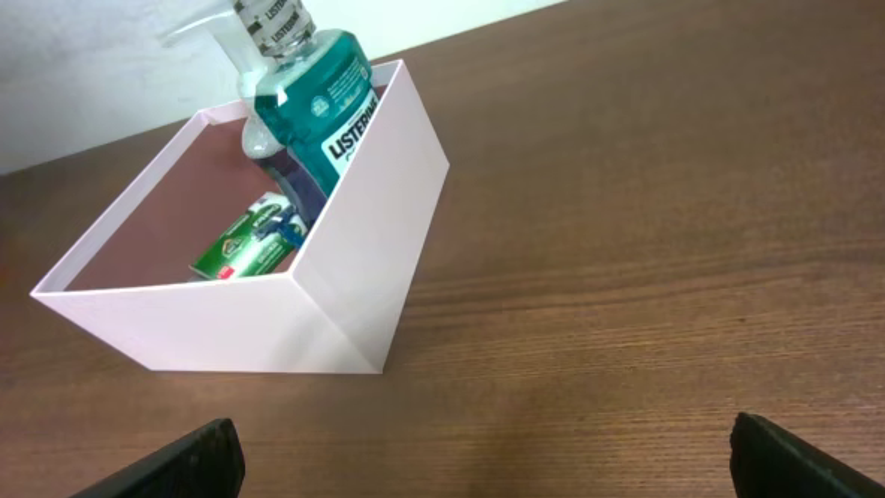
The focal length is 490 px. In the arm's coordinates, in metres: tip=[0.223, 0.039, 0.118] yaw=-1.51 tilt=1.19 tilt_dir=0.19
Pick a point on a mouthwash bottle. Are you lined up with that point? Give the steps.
Mouthwash bottle: pixel (317, 102)
Going straight down, the gripper lands: below the image
Error right in the image ≈ -0.096 m
Error up in the image ≈ 0.207 m
Image right, in the arm's axes = (cos(yaw), sin(yaw)) = (cos(-1.51), sin(-1.51)) = (0.061, -0.998)
Image up, in the arm's axes = (-sin(yaw), cos(yaw)) = (0.998, 0.061)
Move = error right * image right + error up * image up = -0.096 * (0.061, -0.998) + 0.207 * (0.998, 0.061) = (0.201, 0.108) m
New position = tip + move = (0.223, 0.039) + (0.201, 0.108) = (0.424, 0.147) m
Length of the move = sqrt(0.201^2 + 0.108^2) = 0.228 m
Lined up (within 0.02 m)? 0.228 >= 0.02, so no
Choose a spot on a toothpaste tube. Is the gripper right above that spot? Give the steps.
Toothpaste tube: pixel (250, 249)
Going straight down, the gripper lands: below the image
Error right in the image ≈ -0.212 m
Error up in the image ≈ 0.215 m
Image right, in the arm's axes = (cos(yaw), sin(yaw)) = (cos(-1.51), sin(-1.51)) = (0.061, -0.998)
Image up, in the arm's axes = (-sin(yaw), cos(yaw)) = (0.998, 0.061)
Move = error right * image right + error up * image up = -0.212 * (0.061, -0.998) + 0.215 * (0.998, 0.061) = (0.202, 0.225) m
New position = tip + move = (0.223, 0.039) + (0.202, 0.225) = (0.425, 0.264) m
Length of the move = sqrt(0.202^2 + 0.225^2) = 0.302 m
Lined up (within 0.02 m)? 0.302 >= 0.02, so no
